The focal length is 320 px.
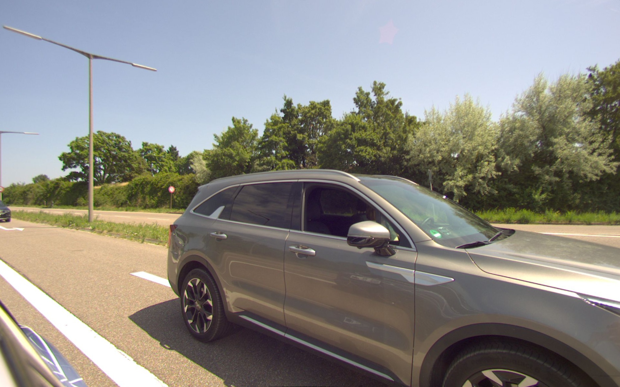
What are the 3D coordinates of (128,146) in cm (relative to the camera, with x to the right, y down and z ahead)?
(-3264, -829, 5953)

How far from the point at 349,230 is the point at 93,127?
58.1 ft

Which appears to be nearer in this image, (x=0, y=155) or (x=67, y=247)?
(x=67, y=247)

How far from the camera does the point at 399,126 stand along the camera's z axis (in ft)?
77.8

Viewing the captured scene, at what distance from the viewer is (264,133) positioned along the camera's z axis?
2950cm

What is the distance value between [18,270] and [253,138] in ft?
80.6

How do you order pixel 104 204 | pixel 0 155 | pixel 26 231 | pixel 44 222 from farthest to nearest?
pixel 104 204
pixel 0 155
pixel 44 222
pixel 26 231

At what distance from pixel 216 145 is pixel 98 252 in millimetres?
22961

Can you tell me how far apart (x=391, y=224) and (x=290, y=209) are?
1376 millimetres

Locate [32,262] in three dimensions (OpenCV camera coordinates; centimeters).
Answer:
(-647, 162, 764)

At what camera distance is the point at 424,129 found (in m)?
21.4

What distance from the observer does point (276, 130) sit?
28.9 metres

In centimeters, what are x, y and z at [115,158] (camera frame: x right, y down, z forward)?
(-3452, -607, 5861)

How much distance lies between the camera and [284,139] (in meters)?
31.1

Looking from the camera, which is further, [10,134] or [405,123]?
[10,134]

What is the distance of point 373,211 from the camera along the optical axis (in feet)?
10.9

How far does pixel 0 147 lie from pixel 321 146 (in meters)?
36.5

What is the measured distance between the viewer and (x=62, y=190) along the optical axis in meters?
65.3

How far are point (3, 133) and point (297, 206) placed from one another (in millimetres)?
47333

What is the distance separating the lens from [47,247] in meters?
10.3

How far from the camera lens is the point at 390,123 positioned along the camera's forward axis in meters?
24.6

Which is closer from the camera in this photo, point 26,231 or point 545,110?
point 26,231

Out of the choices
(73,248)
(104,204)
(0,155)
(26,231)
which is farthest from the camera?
(104,204)
